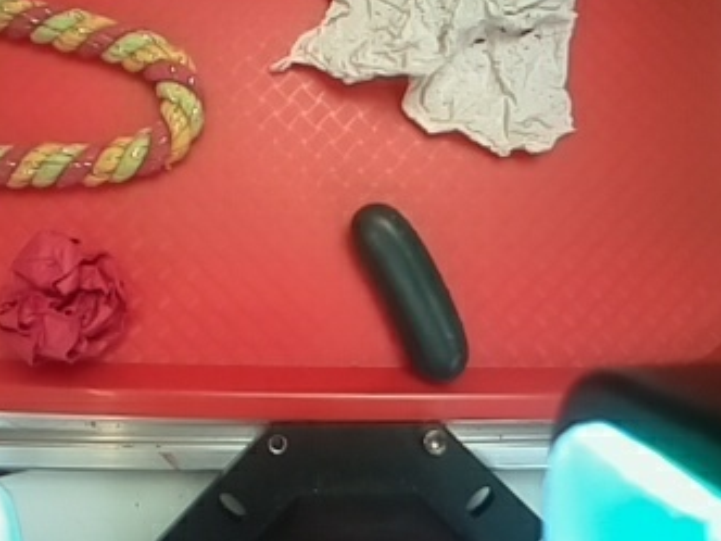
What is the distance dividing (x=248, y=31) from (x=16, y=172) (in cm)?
10.9

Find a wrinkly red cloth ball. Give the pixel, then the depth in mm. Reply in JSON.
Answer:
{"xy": [64, 300], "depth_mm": 250}

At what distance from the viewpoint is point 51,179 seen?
26.7 centimetres

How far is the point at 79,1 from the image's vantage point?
0.916ft

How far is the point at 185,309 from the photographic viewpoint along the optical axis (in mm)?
285

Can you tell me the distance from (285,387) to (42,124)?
0.475 feet

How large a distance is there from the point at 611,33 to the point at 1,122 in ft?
0.848

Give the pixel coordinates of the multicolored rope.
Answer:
(77, 29)

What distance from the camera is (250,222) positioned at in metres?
0.287

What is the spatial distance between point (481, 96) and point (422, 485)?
5.97 inches

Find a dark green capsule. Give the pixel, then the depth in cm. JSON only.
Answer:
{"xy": [411, 287], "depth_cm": 27.7}

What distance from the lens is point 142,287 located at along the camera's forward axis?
0.928 ft

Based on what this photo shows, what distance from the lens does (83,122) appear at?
27.9cm

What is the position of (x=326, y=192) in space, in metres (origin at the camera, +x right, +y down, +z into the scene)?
(-0.013, -0.031, 0.290)

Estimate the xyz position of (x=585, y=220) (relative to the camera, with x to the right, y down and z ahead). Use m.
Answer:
(0.092, -0.020, 0.302)

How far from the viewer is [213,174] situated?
285mm

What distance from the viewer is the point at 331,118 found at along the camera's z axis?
29.0 cm

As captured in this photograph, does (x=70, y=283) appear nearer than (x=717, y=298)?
Yes
